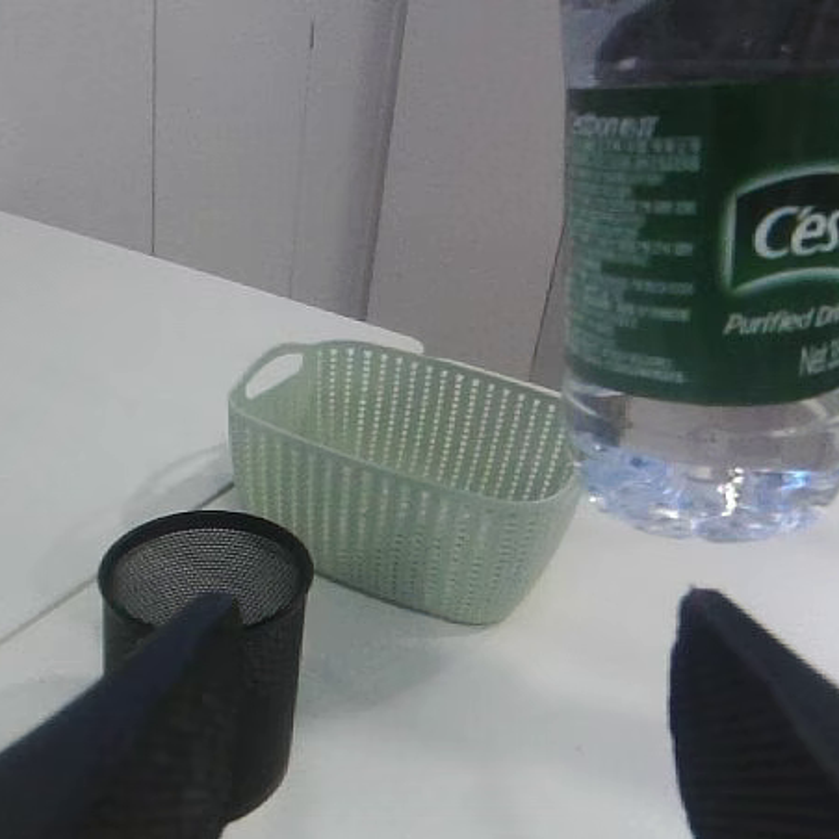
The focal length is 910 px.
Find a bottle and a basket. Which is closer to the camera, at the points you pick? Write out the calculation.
Bottle: at (719, 277), depth ≈ 15.5 cm
Basket: at (401, 474), depth ≈ 47.3 cm
Comparison: 15.5 < 47.3
Closer to the camera: bottle
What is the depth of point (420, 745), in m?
0.433
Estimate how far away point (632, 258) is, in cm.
16.1
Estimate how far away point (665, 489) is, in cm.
17.8
